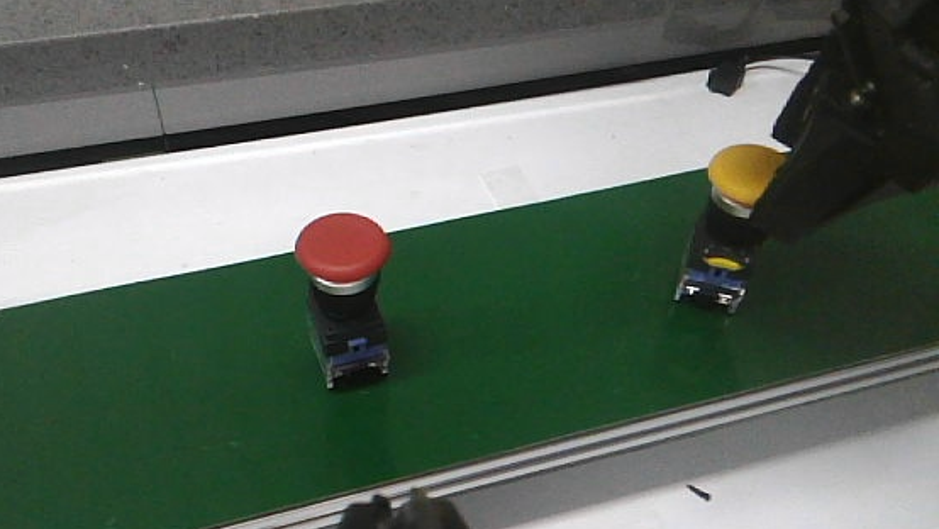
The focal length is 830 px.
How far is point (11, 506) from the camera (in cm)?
34.0
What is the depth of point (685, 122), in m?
0.613
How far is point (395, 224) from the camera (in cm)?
54.6
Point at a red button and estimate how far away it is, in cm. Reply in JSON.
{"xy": [346, 246], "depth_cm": 31.9}
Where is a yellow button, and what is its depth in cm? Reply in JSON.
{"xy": [744, 167], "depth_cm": 36.2}
